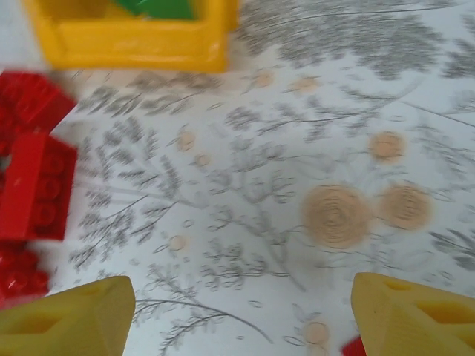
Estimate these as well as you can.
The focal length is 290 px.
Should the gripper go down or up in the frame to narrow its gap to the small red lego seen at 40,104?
up

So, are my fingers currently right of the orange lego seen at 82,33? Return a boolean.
true

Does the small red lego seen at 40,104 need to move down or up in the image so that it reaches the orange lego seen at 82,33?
up

